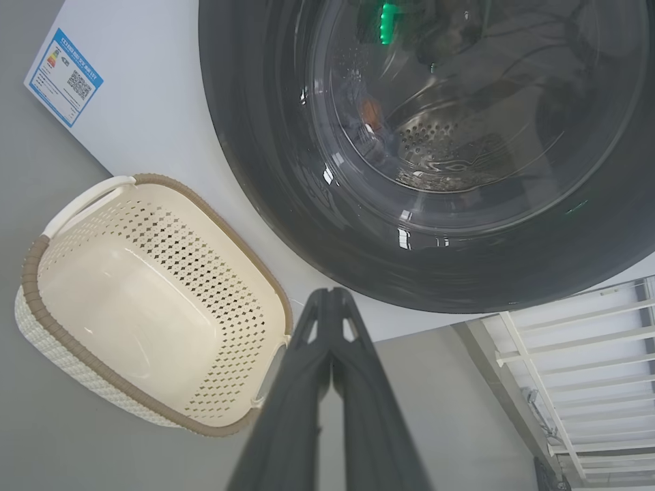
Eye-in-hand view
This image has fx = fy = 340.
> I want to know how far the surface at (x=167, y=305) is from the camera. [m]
0.483 m
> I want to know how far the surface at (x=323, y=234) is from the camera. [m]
0.371 m
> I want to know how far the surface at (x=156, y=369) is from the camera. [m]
0.441 m
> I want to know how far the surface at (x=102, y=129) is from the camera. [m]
0.406 m
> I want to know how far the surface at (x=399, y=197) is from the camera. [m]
0.386 m
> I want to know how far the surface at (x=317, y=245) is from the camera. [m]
0.375 m
